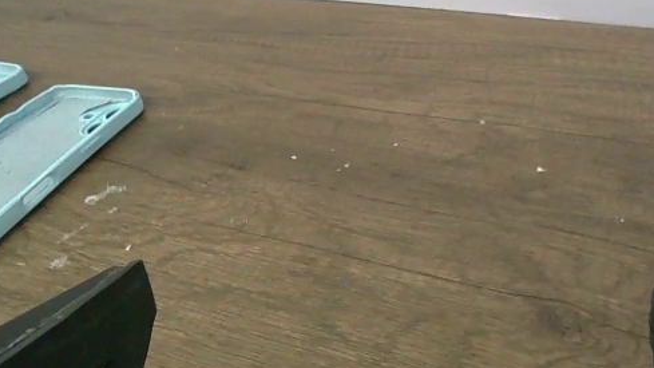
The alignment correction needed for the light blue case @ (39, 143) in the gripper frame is 22.8 cm to the left and 8.1 cm down.
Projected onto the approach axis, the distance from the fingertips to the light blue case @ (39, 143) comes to 21.0 cm.
